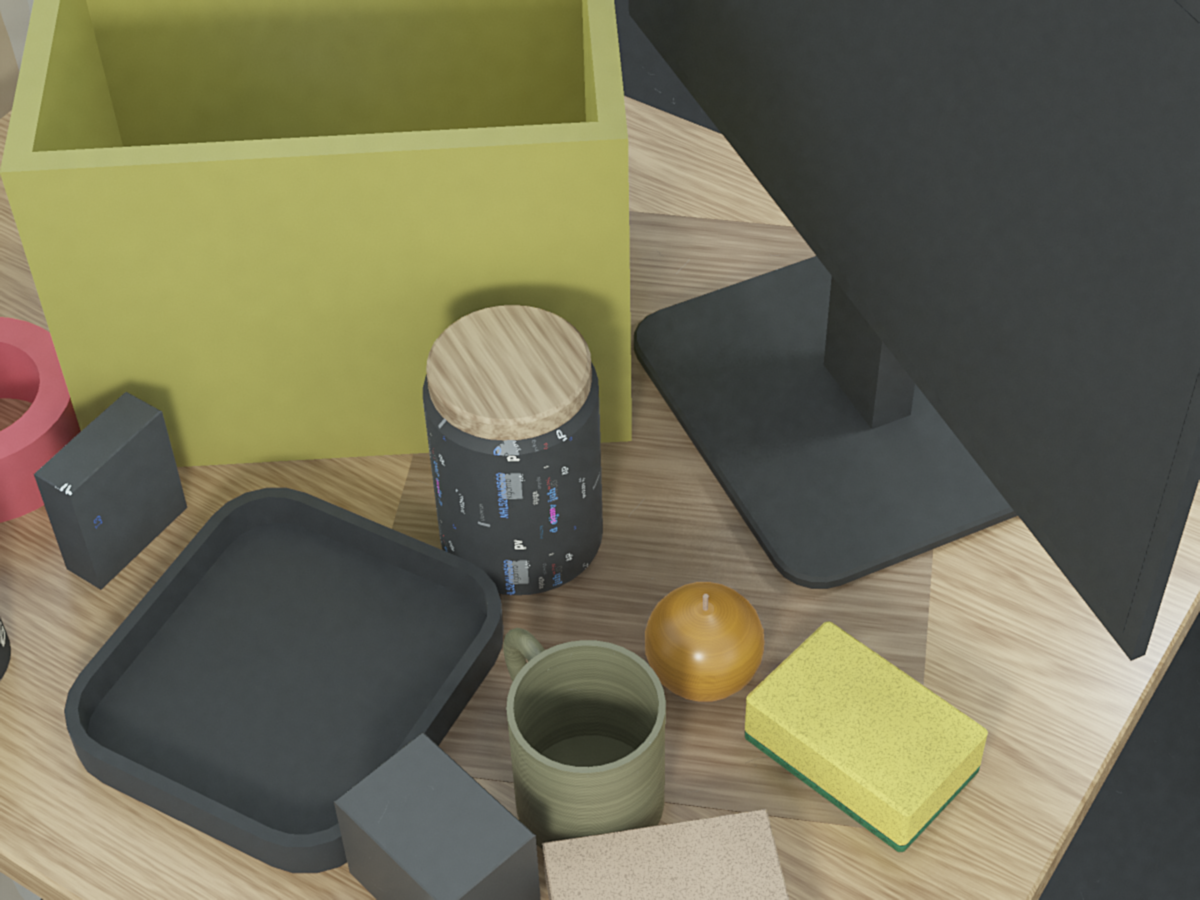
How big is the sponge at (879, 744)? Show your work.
Physical size ~ 10.5 cm
Endpoints: (777, 668), (953, 799)
Size in the image = sqrt((953 - 777)**2 + (799 - 668)**2) = 219 px
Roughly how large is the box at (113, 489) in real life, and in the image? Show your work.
Physical size ~ 7.7 cm
Endpoints: (57, 540), (169, 440)
Size in the image = sqrt((169 - 57)**2 + (540 - 440)**2) = 150 px
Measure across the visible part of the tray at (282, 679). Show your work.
Physical size ~ 18.9 cm
Endpoints: (174, 817), (398, 532)
Size in the image = sqrt((398 - 174)**2 + (817 - 532)**2) = 362 px
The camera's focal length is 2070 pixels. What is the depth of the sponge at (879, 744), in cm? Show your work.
Depth = focal length * physical size / size in the image = 2070 * 10.5 / 219 = 99.2 cm
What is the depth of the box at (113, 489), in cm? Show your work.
Depth = focal length * physical size / size in the image = 2070 * 7.7 / 150 = 106.3 cm
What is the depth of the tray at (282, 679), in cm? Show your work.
Depth = focal length * physical size / size in the image = 2070 * 18.9 / 362 = 108.1 cm
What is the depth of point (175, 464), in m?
1.10
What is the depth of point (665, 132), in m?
1.33
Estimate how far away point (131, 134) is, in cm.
121.1
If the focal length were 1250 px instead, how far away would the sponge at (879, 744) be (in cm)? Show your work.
Depth = focal length * physical size / size in the image = 1250 * 10.5 / 219 = 59.9 cm
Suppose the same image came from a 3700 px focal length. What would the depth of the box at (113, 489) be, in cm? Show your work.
Depth = focal length * physical size / size in the image = 3700 * 7.7 / 150 = 189.9 cm
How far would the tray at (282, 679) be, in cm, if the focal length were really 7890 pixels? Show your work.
Depth = focal length * physical size / size in the image = 7890 * 18.9 / 362 = 411.9 cm
